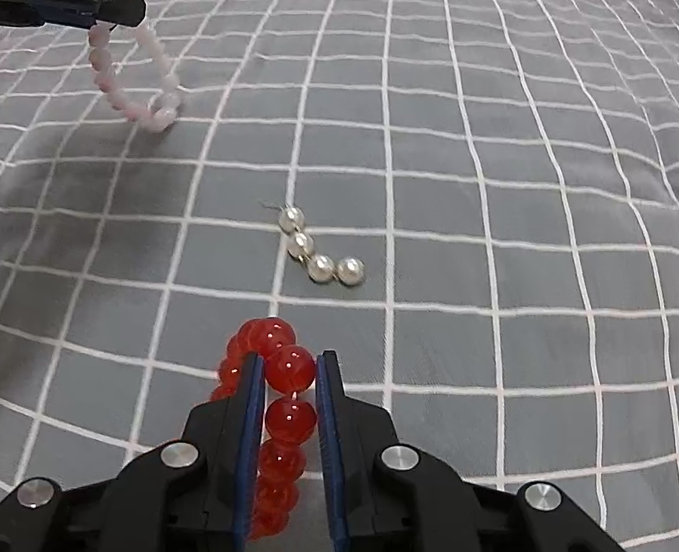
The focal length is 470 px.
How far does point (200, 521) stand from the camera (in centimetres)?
6.3

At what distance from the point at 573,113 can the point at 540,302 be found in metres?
0.151

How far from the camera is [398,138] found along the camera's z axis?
9.88 inches

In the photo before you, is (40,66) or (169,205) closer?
(169,205)

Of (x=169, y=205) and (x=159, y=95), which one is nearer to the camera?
(x=169, y=205)

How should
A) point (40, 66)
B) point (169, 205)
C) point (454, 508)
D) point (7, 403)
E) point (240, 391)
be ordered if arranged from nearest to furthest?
1. point (454, 508)
2. point (240, 391)
3. point (7, 403)
4. point (169, 205)
5. point (40, 66)

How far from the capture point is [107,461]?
15.9cm

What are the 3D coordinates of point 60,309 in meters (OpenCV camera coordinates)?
(-0.134, 0.018, 0.196)

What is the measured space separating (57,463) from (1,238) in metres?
0.141

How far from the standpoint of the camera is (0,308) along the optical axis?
0.195 metres

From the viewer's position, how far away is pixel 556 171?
242 mm

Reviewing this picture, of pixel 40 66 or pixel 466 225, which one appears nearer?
pixel 466 225

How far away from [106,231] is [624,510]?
280mm

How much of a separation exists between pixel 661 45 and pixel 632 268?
31.5 cm

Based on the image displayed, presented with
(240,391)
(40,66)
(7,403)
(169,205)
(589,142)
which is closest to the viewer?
(240,391)

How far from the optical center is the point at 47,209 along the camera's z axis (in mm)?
226

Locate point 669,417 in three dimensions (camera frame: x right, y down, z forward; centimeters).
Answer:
(15.9, 6.9, 17.4)

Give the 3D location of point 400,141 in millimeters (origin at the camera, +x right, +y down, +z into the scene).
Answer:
(35, -74, 250)

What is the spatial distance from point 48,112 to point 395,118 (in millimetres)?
240

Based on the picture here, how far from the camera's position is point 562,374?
18.6 centimetres

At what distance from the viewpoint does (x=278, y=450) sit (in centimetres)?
11.4

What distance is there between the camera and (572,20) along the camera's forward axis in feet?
1.158

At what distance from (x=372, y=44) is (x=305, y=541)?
306mm
